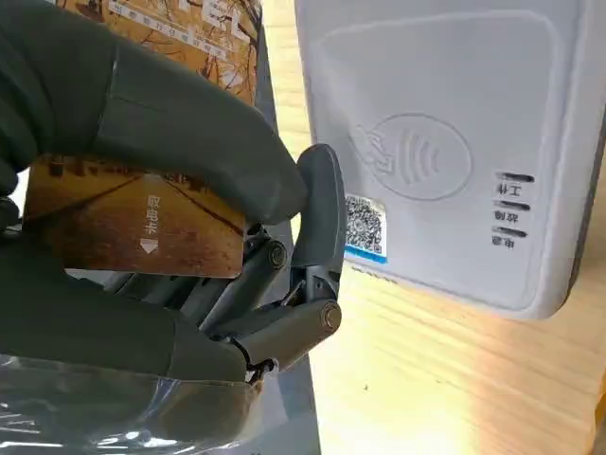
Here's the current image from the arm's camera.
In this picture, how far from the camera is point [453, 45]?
0.105m
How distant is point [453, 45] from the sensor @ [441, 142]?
0.026m
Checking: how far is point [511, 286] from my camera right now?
0.122m
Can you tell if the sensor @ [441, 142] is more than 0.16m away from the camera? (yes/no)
no
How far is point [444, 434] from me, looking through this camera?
0.217m
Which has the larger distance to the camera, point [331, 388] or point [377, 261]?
point [331, 388]
